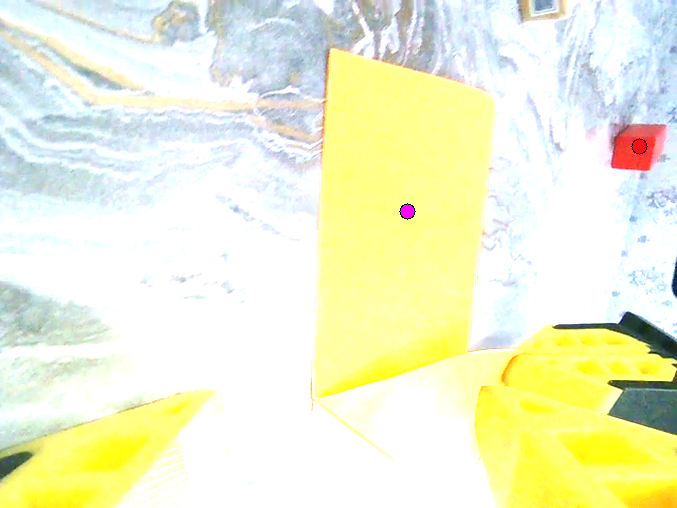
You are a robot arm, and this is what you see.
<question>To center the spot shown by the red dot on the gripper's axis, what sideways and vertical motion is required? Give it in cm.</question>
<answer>25.2 centimeters right; 0.3 centimeters up</answer>
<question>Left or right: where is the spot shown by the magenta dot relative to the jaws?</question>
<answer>right</answer>
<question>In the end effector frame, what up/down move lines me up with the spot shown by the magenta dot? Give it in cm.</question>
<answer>2.4 centimeters up</answer>
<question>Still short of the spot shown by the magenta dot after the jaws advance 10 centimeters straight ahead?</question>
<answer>no</answer>
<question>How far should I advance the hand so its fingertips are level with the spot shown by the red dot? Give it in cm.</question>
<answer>29.6 centimeters</answer>
